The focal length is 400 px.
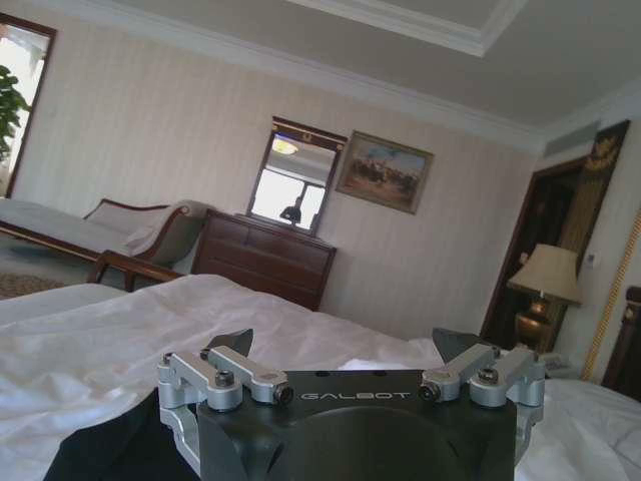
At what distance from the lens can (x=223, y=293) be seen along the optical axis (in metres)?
1.606

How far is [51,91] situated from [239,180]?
2.031 meters

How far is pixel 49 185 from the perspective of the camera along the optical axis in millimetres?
3824

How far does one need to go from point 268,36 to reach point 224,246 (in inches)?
73.60

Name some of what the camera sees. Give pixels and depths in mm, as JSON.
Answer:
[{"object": "dark shirt", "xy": [95, 452], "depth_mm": 453}]

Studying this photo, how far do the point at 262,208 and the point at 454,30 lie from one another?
213.0 cm

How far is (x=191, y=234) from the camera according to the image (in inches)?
132.74

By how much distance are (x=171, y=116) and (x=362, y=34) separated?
77.08 inches

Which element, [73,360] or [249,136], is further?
[249,136]

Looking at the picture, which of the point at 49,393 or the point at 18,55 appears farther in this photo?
the point at 18,55

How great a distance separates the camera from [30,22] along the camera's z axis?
12.341 ft

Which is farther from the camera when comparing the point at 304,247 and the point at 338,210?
the point at 338,210

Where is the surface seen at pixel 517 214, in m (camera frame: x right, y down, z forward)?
(1.837, -0.287, 3.695)

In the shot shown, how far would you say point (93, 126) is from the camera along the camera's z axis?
3.793 meters

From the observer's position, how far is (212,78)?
374.8 cm

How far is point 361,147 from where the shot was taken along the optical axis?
12.184 ft

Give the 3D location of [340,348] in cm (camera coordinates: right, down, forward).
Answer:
(6.2, 34.9, 134.2)

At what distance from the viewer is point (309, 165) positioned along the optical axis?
3.717 m
